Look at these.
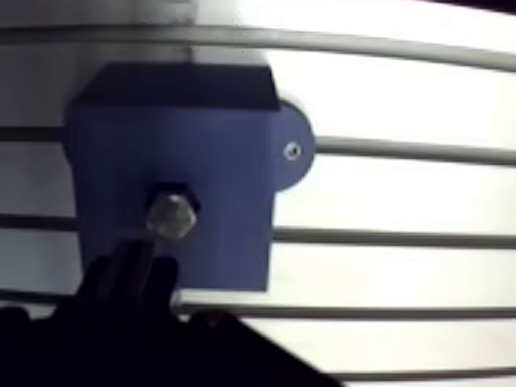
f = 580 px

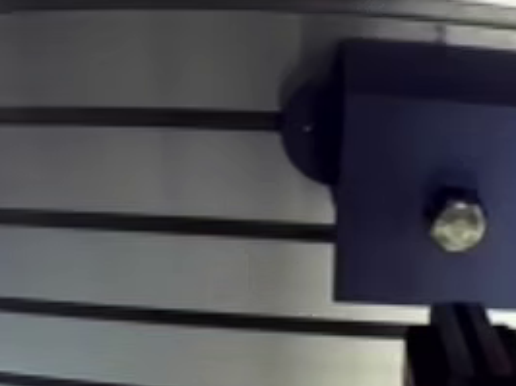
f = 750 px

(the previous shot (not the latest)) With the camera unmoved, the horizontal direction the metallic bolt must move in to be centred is right.
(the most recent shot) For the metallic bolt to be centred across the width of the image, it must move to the left.
